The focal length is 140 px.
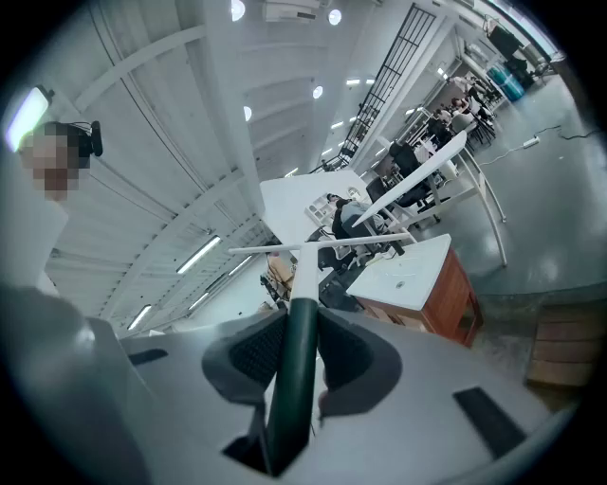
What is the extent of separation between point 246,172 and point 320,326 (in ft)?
7.517

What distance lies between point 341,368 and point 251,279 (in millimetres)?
5038

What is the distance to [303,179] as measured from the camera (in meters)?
4.539

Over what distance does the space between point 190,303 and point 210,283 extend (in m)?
1.132

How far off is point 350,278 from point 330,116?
20.849 feet

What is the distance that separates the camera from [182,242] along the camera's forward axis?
7.353ft

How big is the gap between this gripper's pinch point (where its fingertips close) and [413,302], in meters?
0.540

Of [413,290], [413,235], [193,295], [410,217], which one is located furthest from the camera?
[193,295]

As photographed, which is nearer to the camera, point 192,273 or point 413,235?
point 413,235

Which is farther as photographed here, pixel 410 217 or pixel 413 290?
pixel 410 217

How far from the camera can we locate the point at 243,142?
143.8 centimetres

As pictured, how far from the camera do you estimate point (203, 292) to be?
173.57 inches

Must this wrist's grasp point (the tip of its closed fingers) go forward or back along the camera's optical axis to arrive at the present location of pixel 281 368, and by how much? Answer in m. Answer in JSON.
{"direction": "back", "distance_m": 0.031}

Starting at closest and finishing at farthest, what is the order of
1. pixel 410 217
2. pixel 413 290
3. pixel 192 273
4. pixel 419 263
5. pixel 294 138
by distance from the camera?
pixel 413 290
pixel 419 263
pixel 410 217
pixel 192 273
pixel 294 138

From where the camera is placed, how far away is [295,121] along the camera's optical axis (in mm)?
4979

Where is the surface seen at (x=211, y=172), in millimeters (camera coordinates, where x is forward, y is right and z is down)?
(1691, -1272, -940)

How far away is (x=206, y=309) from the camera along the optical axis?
4.238 meters

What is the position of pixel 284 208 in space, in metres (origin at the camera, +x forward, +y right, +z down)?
(4.027, -0.525, -0.900)

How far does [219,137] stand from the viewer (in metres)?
1.365

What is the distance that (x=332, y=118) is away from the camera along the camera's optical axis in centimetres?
488.1

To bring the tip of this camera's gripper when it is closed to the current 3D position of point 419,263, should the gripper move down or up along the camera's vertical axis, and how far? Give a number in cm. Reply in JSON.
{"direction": "down", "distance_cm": 5.9}

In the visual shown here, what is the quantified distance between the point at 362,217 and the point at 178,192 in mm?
2222

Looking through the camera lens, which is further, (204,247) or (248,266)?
(248,266)

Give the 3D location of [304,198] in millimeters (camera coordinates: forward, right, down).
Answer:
(4291, 77, -1284)

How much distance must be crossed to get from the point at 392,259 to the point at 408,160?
1657mm

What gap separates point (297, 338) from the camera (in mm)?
89

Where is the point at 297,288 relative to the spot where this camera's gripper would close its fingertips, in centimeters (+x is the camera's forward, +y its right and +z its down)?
(0.6, 0.3, -1.4)
